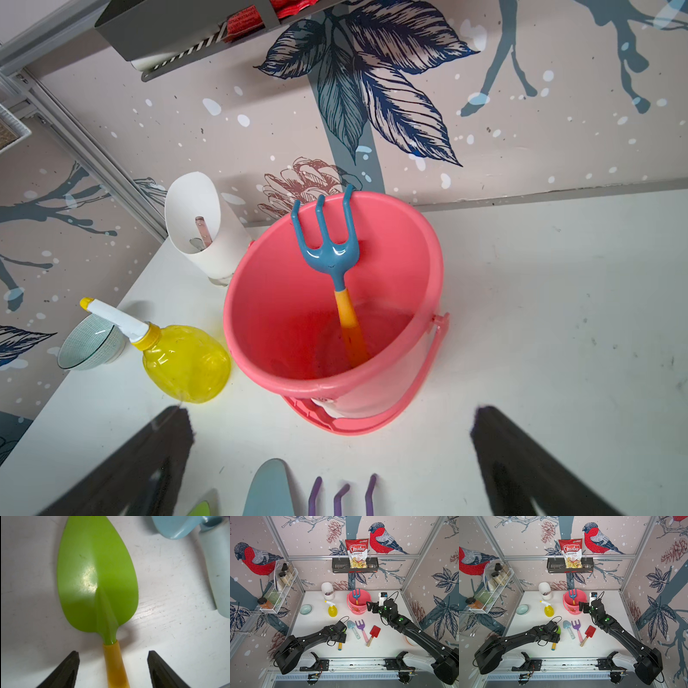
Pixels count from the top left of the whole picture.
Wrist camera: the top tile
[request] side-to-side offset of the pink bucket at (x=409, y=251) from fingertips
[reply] To line the gripper up with the pink bucket at (x=409, y=251), it needs to move 8.1 cm right.
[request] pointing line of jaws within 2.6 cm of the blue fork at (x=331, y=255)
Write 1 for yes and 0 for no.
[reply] 0
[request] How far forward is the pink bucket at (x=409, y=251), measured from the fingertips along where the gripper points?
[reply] The forward offset of the pink bucket at (x=409, y=251) from the gripper's fingertips along the approach axis is 21.9 cm.
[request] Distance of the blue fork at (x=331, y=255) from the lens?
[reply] From where the picture was taken, the blue fork at (x=331, y=255) is about 33.4 cm away.
